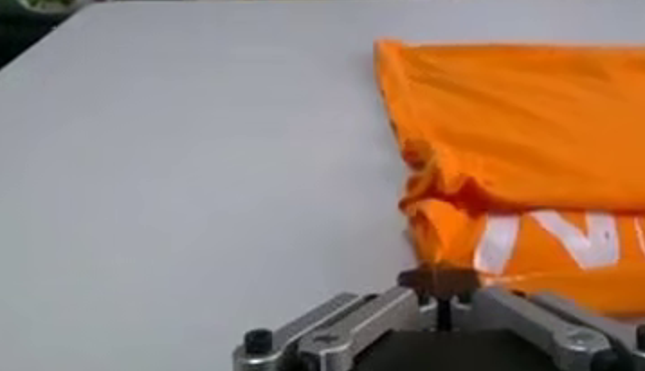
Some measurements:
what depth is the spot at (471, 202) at I'd estimate 11.3in.
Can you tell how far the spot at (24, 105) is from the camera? The depth is 17.0in.
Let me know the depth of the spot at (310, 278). Its depth is about 10.3in.
